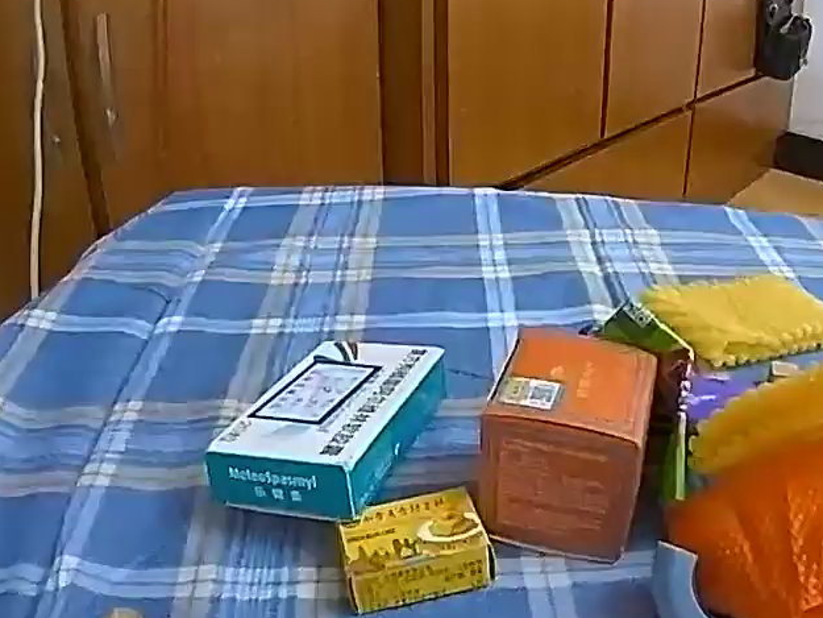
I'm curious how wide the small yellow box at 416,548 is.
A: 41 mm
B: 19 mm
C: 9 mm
A
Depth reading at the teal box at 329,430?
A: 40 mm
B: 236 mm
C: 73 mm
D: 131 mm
B
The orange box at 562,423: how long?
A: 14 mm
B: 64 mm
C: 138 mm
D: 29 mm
B
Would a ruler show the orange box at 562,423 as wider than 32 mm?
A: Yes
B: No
A
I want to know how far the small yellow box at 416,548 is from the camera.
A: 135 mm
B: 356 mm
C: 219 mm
C
